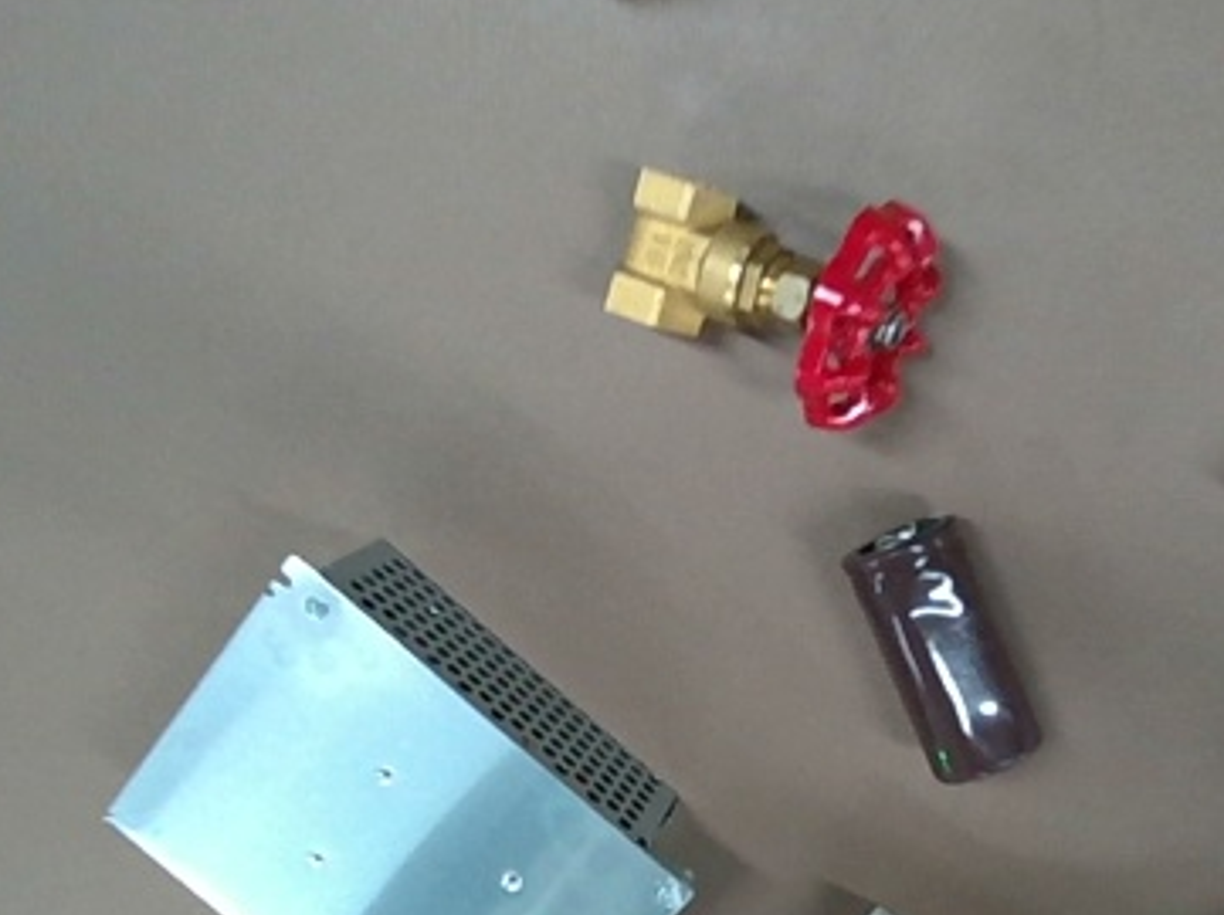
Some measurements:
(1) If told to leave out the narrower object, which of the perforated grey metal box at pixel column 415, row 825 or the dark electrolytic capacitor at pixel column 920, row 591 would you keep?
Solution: the perforated grey metal box
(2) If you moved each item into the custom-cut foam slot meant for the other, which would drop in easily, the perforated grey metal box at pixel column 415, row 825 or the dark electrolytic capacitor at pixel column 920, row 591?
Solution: the dark electrolytic capacitor
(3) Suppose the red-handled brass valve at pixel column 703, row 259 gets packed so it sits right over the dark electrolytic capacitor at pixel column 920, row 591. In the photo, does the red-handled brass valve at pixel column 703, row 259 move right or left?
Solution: right
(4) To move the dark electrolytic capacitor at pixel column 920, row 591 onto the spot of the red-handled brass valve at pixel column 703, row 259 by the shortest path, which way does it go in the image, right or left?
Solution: left
